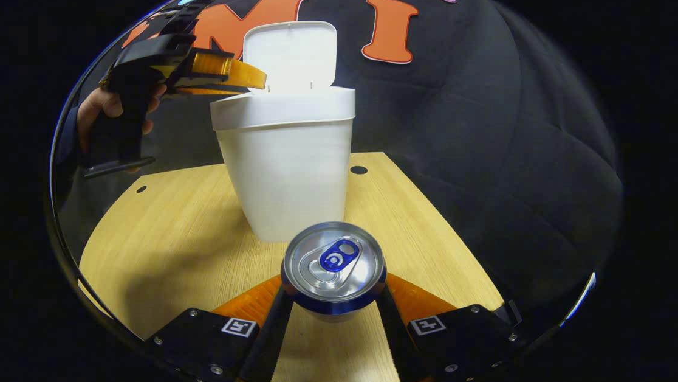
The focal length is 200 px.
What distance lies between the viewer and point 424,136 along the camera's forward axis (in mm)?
613

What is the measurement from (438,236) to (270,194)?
0.320 metres

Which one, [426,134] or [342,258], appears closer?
[342,258]

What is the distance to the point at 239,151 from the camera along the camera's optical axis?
226 mm

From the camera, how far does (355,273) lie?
0.103 m

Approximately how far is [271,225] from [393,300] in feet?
0.855

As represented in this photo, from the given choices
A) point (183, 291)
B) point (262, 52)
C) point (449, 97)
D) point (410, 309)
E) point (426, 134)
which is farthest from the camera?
point (426, 134)

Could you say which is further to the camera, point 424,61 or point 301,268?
point 424,61

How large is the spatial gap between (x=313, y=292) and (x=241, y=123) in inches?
8.53

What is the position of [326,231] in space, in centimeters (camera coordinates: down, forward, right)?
(2.9, 11.9, -0.8)

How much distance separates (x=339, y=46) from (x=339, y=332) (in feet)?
2.180

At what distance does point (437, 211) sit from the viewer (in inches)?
15.91

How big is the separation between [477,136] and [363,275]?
0.646 metres

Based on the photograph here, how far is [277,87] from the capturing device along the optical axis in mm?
331

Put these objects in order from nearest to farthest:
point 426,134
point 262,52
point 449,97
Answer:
1. point 262,52
2. point 449,97
3. point 426,134

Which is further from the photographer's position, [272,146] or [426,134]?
[426,134]

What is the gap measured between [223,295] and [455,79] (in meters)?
0.849

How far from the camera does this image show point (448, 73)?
446mm

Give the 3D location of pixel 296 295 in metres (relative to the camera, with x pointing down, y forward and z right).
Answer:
(0.070, 0.098, -0.024)

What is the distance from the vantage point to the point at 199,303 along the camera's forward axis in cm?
19.6

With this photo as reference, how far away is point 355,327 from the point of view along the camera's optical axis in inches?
7.81

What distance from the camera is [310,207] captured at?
0.984 feet

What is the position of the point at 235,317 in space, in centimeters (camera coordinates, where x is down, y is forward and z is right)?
(7.8, 7.2, -5.5)
